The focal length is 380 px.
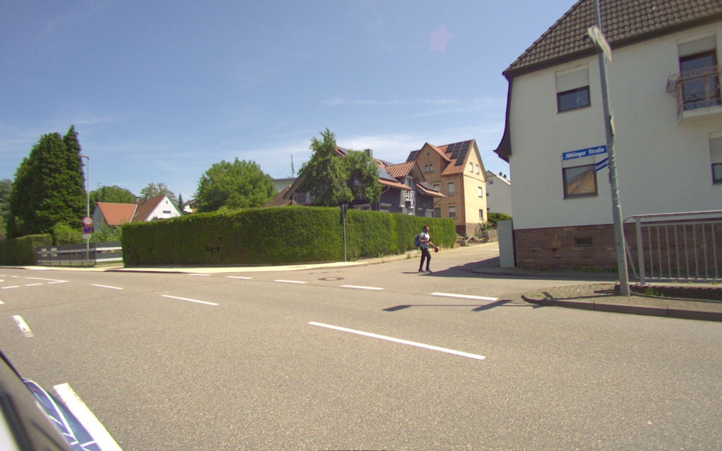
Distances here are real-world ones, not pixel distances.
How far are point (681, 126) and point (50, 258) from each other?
42928 millimetres

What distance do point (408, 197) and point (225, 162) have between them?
4718cm

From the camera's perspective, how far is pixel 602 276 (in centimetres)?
1103

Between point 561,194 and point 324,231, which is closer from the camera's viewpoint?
point 561,194

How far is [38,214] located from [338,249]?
3576cm

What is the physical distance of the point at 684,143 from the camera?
10725 mm

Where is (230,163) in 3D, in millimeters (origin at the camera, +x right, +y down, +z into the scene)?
(-23088, -10883, 69534)

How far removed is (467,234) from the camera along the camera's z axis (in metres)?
48.7

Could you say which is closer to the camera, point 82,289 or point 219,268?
point 82,289

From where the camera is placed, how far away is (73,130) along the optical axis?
136 ft

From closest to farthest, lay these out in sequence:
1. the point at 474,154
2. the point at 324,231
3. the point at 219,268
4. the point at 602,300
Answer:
the point at 602,300
the point at 219,268
the point at 324,231
the point at 474,154

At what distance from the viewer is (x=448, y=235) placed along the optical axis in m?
34.5

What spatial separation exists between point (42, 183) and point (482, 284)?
1842 inches

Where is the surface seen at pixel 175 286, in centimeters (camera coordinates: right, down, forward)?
(-578, 194, 1205)

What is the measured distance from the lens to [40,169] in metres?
39.6

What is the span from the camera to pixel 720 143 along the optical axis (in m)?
10.4

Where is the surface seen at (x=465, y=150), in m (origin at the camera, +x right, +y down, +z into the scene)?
(15.06, -9.77, 51.30)

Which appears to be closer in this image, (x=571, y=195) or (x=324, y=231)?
(x=571, y=195)

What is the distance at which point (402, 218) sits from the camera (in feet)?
88.9

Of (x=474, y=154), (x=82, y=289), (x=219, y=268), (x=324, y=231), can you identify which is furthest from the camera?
(x=474, y=154)

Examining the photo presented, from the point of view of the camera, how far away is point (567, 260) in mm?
12420

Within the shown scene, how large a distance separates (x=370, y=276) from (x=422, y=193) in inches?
907

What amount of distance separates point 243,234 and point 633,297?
52.7ft
